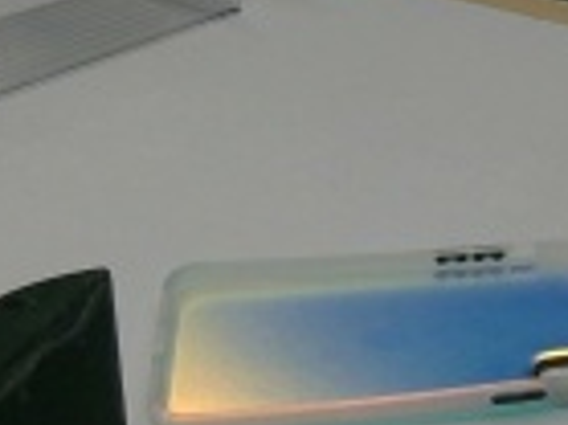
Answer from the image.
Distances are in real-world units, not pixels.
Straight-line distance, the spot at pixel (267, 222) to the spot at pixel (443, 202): 6.9 centimetres.
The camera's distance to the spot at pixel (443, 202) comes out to 34.5 centimetres.
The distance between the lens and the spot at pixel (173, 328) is 28.9 centimetres.
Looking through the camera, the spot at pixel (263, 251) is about 32.4 centimetres away.
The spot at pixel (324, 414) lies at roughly 24.9 centimetres from the camera.
